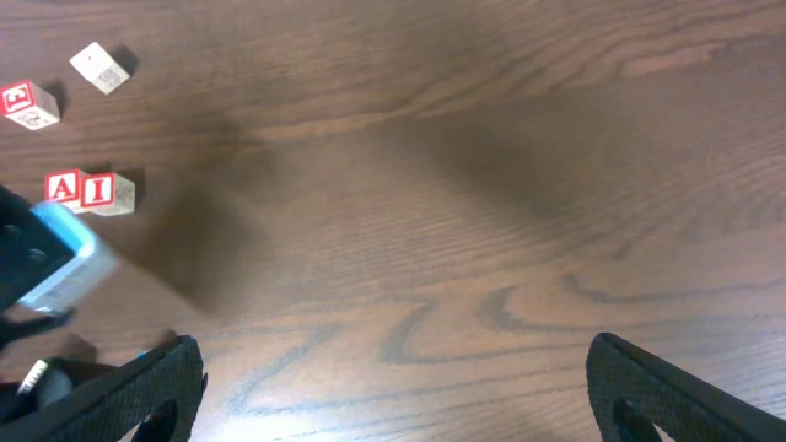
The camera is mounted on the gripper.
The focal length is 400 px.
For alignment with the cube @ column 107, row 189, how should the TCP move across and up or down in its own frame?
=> 25.1 cm left, 5.0 cm down
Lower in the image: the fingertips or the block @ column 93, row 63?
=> the fingertips
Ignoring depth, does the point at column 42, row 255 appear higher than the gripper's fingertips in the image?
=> yes
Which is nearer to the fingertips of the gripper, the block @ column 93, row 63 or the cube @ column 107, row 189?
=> cube
